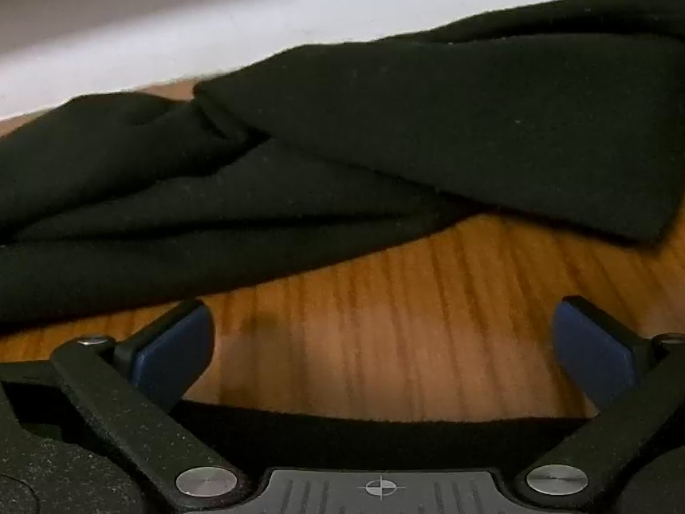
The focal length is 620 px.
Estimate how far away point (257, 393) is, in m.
0.168
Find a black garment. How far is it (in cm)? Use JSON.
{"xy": [568, 109], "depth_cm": 19.9}
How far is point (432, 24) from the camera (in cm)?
35.1
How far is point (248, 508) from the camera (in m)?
0.053
